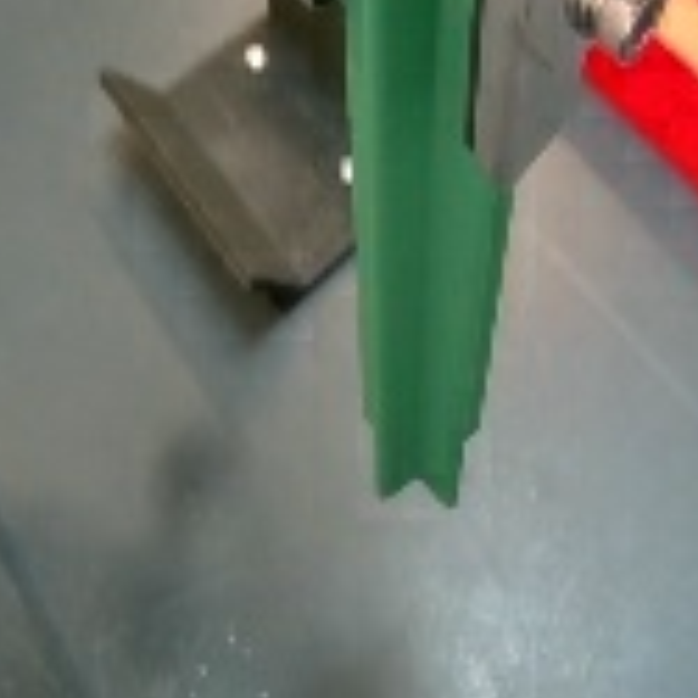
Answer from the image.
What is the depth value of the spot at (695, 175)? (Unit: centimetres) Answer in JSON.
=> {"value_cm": 41.8}
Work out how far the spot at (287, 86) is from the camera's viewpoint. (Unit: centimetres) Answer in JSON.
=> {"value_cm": 44.4}
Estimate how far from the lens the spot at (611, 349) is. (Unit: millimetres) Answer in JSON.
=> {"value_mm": 389}
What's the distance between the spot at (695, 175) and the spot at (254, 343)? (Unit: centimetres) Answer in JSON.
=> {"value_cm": 22.3}
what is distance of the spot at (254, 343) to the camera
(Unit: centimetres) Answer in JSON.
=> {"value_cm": 39.4}
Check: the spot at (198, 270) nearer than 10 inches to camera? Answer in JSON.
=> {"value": false}
